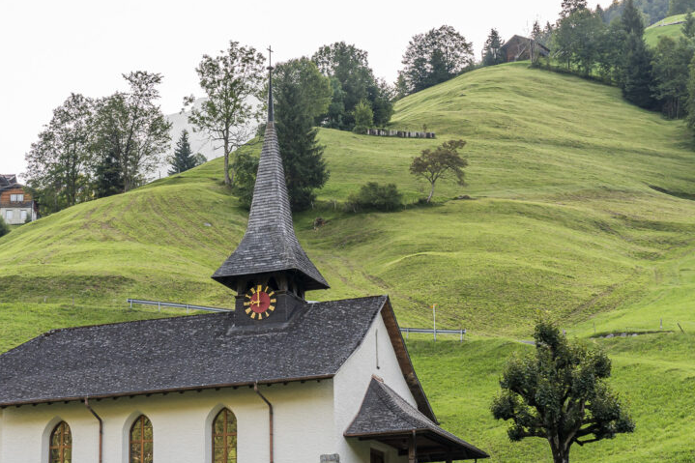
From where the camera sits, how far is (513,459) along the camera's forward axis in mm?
46435

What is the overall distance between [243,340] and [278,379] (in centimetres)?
452

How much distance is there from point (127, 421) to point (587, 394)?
16046 mm

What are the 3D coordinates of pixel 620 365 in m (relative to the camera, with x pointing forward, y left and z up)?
(54.94, -13.81, -6.82)

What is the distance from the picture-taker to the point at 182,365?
37.5 meters

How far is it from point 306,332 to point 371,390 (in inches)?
121

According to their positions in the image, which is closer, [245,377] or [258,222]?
[245,377]

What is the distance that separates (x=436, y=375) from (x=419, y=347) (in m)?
4.99

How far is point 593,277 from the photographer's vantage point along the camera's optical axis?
3139 inches

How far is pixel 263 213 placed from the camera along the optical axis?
42.7 m

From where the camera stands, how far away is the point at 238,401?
36223 millimetres

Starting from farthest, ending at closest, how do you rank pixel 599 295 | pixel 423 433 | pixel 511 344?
pixel 599 295 > pixel 511 344 > pixel 423 433

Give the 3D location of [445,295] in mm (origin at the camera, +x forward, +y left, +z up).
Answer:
(76148, -6854, -4488)

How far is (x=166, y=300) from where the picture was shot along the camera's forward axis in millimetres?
74699

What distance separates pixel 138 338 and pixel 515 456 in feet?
56.1

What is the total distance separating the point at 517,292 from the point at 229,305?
20.3 m

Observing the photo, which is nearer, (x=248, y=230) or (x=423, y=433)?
(x=423, y=433)

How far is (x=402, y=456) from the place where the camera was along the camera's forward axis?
1629 inches

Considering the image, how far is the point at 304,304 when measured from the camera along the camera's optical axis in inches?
1630

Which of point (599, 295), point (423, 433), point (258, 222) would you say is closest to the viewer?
point (423, 433)

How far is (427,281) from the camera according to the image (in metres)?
79.5

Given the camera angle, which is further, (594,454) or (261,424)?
(594,454)

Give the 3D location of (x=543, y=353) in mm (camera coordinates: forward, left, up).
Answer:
(38960, -7051, -4381)
